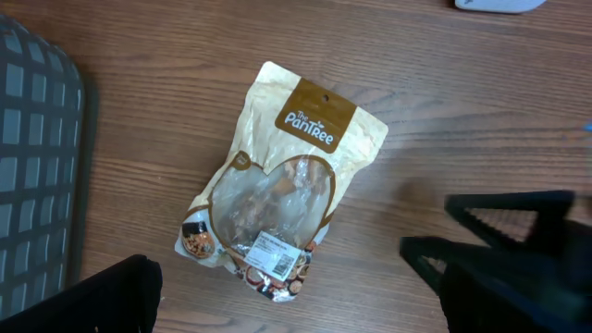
From the white barcode label, the jaws are off to the right as seen in the photo.
Vertical direction in the photo, the snack pouch to the white barcode label: down.
The correct sideways move for the gripper to avoid the snack pouch is to the left.
